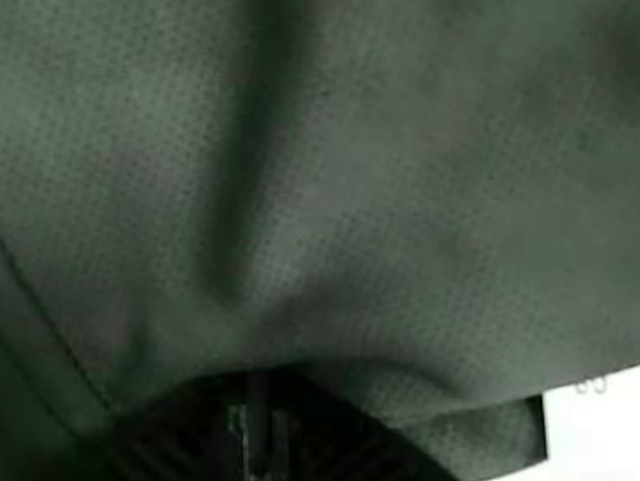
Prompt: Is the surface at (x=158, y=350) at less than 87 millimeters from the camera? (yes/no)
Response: No.

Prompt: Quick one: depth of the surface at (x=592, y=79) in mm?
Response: 112 millimeters.

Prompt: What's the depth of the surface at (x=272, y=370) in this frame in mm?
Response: 123 millimeters.

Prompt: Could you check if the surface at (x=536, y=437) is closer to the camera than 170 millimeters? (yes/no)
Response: Yes.

